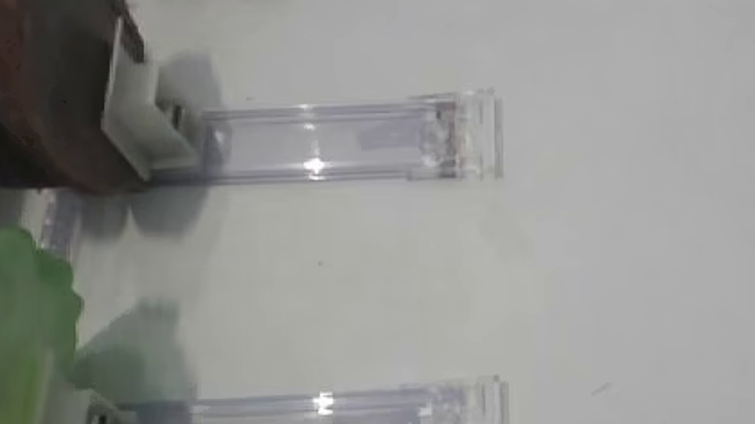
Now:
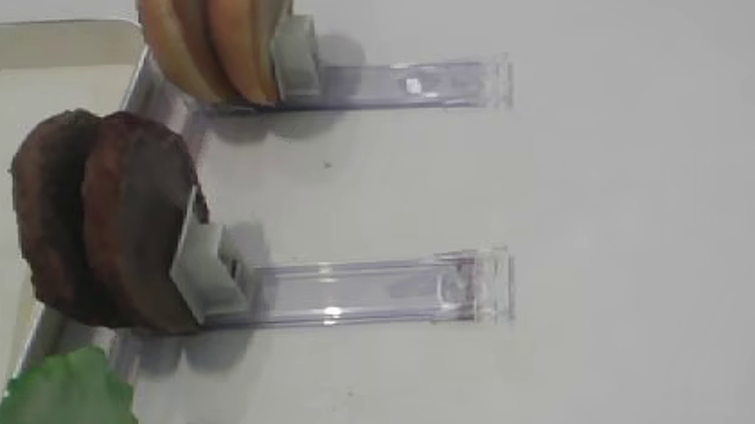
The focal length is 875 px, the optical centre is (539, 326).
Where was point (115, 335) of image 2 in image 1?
[49, 192]
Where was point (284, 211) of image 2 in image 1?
[234, 38]
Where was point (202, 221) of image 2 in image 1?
[135, 59]
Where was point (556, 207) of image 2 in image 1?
[550, 37]
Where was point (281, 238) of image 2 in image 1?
[232, 72]
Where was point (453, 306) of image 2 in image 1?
[434, 162]
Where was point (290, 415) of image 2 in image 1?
[254, 287]
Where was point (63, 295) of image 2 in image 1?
out of view
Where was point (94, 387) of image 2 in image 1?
[20, 275]
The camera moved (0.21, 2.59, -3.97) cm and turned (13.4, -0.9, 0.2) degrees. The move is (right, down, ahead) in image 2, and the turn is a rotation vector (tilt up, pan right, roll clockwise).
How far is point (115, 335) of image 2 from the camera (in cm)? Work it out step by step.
Match in image 1: (49, 192)
Lens distortion: small
With the camera's turn undone = (49, 192) rotated by (-13.4, 0.9, -0.2) degrees = (71, 400)
Disparity in y = 400 - 335 = 65 px
Pixels from centre = 400 - 326 = 74 px
Depth = (focal length × move down - pixels from centre × move ahead) / disparity = (875 × 2.59 - 74 × (-3.97)) / 65 = (2266.25 - (-293.78)) / 65 = 2560.03 / 65 = 39.4 cm
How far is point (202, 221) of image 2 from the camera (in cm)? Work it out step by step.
Match in image 1: (135, 59)
Lens distortion: small
With the camera's turn undone = (135, 59) rotated by (-13.4, 0.9, -0.2) degrees = (167, 274)
Disparity in y = 274 - 221 = 53 px
Pixels from centre = 274 - 326 = -52 px
Depth = (focal length × move down - pixels from centre × move ahead) / disparity = (875 × 2.59 - (-52) × (-3.97)) / 53 = (2266.25 - 206.44) / 53 = 2059.81 / 53 = 38.9 cm
